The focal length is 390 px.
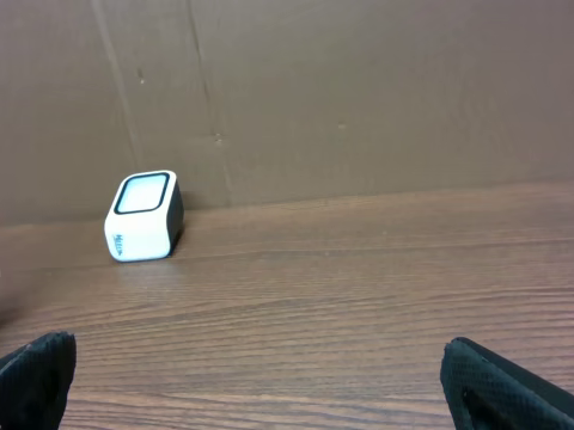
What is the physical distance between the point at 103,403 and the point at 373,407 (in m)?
0.219

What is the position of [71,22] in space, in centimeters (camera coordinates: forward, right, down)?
(55.8, -32.6, -29.2)

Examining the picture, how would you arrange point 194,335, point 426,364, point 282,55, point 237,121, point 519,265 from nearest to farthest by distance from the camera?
point 426,364 < point 194,335 < point 519,265 < point 282,55 < point 237,121

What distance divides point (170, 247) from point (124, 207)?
8.8 centimetres

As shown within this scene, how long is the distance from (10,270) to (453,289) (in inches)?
23.53

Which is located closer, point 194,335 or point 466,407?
point 466,407

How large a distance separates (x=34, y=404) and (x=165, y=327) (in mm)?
332

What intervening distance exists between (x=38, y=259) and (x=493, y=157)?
0.702 meters

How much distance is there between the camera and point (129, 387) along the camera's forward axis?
0.325m

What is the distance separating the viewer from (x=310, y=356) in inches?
13.26

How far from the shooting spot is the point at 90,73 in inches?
23.20

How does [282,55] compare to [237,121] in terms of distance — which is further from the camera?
[237,121]

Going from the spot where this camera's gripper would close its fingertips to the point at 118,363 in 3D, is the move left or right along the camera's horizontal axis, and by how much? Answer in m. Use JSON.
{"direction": "left", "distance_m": 0.151}

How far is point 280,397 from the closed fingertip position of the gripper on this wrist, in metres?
0.235

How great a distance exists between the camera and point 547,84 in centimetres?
54.2

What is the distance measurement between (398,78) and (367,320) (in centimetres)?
35.5

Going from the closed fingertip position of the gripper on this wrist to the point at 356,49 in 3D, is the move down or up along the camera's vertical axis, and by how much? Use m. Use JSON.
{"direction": "up", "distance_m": 0.264}

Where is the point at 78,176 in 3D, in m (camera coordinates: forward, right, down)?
(0.672, -0.377, -0.070)

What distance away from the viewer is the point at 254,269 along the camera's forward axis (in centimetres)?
47.2

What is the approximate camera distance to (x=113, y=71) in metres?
0.584

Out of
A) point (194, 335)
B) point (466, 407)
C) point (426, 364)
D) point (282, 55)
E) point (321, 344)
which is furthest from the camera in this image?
point (282, 55)

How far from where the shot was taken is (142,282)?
0.476 m

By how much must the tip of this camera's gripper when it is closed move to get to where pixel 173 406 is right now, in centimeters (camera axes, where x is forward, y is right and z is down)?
(20.8, -8.3, 11.9)

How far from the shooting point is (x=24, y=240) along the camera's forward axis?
2.106 ft

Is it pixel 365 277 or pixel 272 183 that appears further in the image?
pixel 272 183

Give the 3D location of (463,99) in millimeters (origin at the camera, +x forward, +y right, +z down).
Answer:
(560, 246, -162)

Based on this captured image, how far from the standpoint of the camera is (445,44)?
1.745ft
